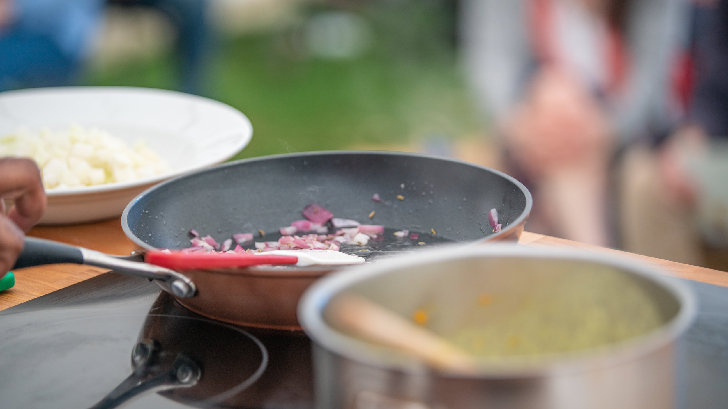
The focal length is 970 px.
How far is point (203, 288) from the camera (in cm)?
63.3
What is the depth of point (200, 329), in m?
0.660
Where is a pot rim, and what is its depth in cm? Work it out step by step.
Pixel: (501, 366)
Edge pixels: (298, 314), (694, 316)
Span in the image = √((694 - 298)² + (316 - 314)²) = 396 px
Physical span ≈ 18.3 cm
Depth = focal length × physical span / span in the image = 970 × 18.3 / 396 = 44.8 cm
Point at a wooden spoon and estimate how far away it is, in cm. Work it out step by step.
Pixel: (396, 333)
Edge pixels: (329, 302), (476, 371)
Span in the image = √((476 - 329)² + (371 - 302)²) = 162 px
Physical span ≈ 7.8 cm
Depth = focal length × physical span / span in the image = 970 × 7.8 / 162 = 46.7 cm
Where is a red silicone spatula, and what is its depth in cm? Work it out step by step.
Pixel: (249, 258)
Edge pixels: (144, 260), (362, 258)
Span in the image = √((362 - 144)² + (260 - 258)²) = 218 px
Physical span ≈ 14.0 cm
Depth = focal length × physical span / span in the image = 970 × 14.0 / 218 = 62.3 cm
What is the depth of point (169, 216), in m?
0.783
